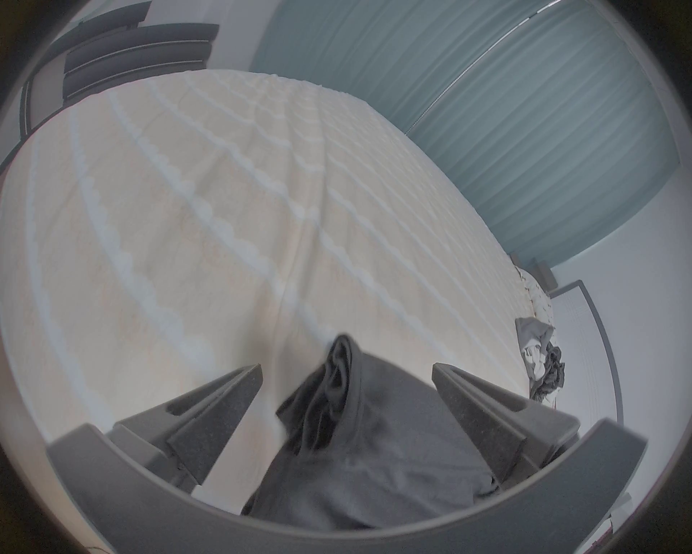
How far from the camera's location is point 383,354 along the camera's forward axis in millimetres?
166

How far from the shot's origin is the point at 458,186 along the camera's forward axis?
3.927 ft

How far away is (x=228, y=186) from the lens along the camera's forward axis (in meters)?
0.149

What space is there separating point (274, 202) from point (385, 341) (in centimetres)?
17.3

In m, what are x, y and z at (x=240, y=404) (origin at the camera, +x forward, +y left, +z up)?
(0.068, 0.047, -0.058)

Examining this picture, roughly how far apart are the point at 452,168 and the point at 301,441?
1604 mm

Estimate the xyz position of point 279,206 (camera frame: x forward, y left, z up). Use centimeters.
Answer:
(17.0, 6.3, 6.8)

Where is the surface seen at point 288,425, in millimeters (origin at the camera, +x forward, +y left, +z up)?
(98, 36, -96)

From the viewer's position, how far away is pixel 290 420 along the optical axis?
3.95 inches

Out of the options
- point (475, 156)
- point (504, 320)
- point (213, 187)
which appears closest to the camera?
point (213, 187)

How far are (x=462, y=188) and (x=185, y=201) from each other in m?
1.603

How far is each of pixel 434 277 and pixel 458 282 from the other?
0.092 metres

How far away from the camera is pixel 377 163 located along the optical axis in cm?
36.8

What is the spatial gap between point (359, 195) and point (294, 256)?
16.0 cm

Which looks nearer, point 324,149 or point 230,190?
point 230,190

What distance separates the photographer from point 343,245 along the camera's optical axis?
0.645 feet

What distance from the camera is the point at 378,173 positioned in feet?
1.122

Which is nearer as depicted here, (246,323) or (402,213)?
(246,323)

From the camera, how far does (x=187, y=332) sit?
0.302ft

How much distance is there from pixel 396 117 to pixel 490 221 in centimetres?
107.7

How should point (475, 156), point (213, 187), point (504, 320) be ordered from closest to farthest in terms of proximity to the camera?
point (213, 187)
point (504, 320)
point (475, 156)

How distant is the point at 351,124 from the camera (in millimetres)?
436

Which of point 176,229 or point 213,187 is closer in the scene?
point 176,229
